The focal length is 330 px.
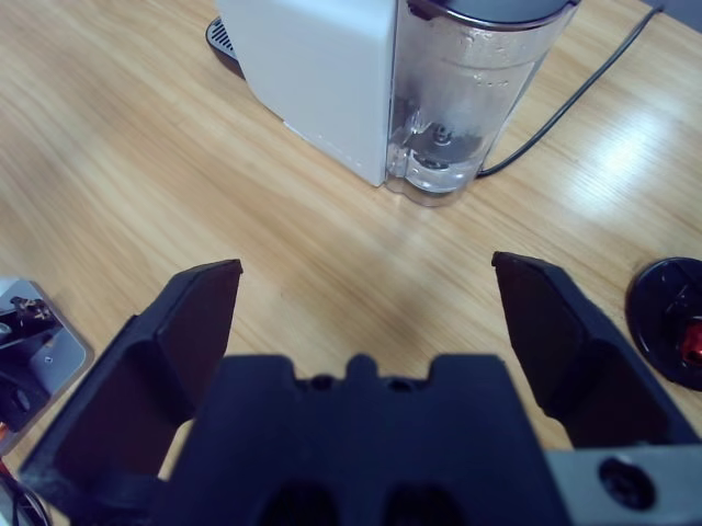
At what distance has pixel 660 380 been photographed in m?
0.25

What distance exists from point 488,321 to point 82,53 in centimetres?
54.9

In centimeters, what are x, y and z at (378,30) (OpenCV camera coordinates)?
(1.0, -13.1, 17.1)

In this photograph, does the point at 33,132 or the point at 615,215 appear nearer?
the point at 615,215

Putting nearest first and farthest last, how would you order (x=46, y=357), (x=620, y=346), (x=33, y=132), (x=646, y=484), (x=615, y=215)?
(x=646, y=484) → (x=620, y=346) → (x=46, y=357) → (x=615, y=215) → (x=33, y=132)

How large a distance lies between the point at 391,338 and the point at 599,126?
11.93 inches

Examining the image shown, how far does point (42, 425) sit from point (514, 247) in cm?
41.6

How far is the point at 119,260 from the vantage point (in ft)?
0.96

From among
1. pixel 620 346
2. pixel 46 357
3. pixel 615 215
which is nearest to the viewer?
pixel 620 346

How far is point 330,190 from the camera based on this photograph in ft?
1.02

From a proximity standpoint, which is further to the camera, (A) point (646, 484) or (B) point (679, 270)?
(B) point (679, 270)

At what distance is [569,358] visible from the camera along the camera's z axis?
0.250 ft

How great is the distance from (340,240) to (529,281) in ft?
0.69

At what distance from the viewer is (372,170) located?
11.25 inches

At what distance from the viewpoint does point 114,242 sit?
0.981 ft

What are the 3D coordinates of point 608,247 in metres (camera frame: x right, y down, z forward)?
(0.220, -0.028, 0.287)

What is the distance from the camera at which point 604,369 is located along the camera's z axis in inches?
2.82

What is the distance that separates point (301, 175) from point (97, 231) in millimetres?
198

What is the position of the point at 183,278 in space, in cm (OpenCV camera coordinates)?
(-4.9, 0.0, 9.0)

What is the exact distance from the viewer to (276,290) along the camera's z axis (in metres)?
0.28

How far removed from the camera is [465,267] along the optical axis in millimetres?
284

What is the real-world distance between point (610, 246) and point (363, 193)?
0.23 metres

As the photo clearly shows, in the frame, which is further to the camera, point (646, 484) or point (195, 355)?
point (195, 355)
